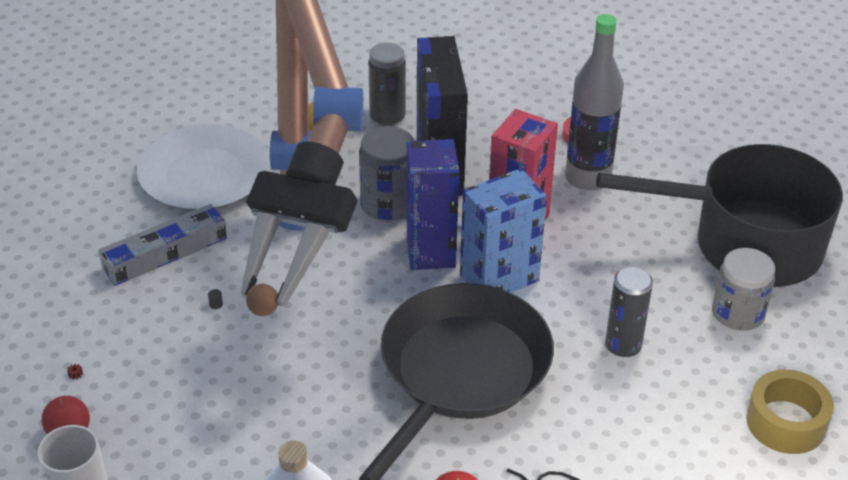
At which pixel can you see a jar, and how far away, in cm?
[387,83], 228.1 cm

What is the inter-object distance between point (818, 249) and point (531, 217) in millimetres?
437

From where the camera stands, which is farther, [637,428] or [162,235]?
[162,235]

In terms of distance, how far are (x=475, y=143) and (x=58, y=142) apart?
69.2 cm

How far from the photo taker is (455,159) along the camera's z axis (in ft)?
6.518

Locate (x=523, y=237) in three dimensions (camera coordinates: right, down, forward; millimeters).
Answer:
(142, -4, 1991)

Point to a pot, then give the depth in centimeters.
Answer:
(761, 200), 220.6 centimeters

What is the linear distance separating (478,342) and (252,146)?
0.555 m

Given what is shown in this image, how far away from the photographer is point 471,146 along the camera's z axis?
2.308 meters

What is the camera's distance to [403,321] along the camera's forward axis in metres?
1.974

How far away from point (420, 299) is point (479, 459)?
10.68 inches

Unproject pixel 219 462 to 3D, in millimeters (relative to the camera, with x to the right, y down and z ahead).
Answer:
(-268, 292, 1823)

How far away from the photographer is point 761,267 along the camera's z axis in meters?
1.957

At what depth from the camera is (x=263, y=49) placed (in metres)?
2.505

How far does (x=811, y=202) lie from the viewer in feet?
7.061

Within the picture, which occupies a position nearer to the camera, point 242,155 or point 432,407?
point 432,407

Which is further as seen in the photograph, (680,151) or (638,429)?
(680,151)

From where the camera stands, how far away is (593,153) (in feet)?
7.139

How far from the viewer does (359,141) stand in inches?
91.12
